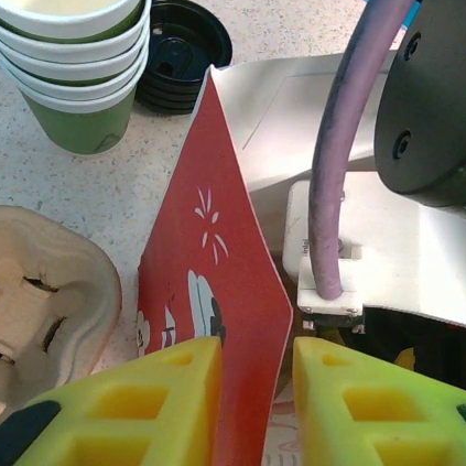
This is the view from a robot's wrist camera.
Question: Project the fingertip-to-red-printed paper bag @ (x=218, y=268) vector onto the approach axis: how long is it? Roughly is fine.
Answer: about 0.03 m

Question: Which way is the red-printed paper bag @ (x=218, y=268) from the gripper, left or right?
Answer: left

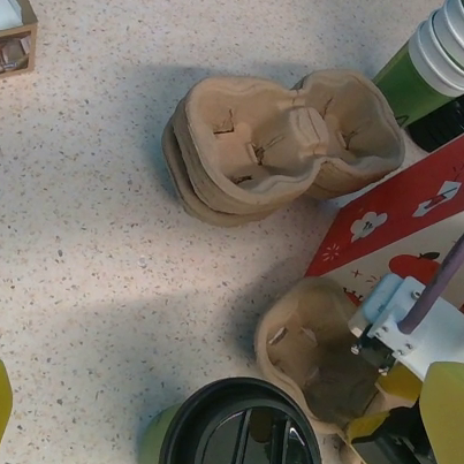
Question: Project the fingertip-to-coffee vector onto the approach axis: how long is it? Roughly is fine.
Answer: about 0.08 m

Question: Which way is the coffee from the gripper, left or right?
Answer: right

